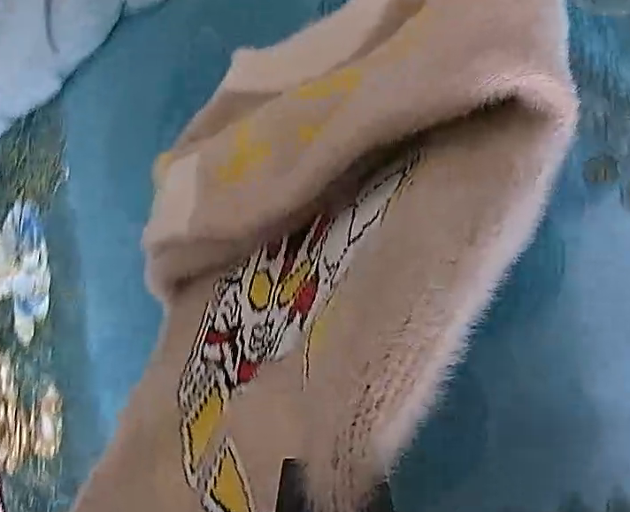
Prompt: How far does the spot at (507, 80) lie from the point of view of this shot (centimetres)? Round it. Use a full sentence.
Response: Relative to the camera, the spot at (507, 80) sits at a depth of 12 centimetres.

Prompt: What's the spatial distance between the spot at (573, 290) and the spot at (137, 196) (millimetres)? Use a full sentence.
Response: Measured in 3D, the distance from the spot at (573, 290) to the spot at (137, 196) is 376 millimetres.

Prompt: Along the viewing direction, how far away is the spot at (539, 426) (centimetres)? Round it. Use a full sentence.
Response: From where the picture was taken, the spot at (539, 426) is about 27 centimetres away.

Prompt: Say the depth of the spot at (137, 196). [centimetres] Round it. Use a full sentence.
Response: The distance between the lens and the spot at (137, 196) is 48 centimetres.

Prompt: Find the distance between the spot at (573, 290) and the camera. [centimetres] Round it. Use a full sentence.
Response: From the lens, the spot at (573, 290) is about 26 centimetres away.

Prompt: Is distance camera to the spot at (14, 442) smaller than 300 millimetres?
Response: no

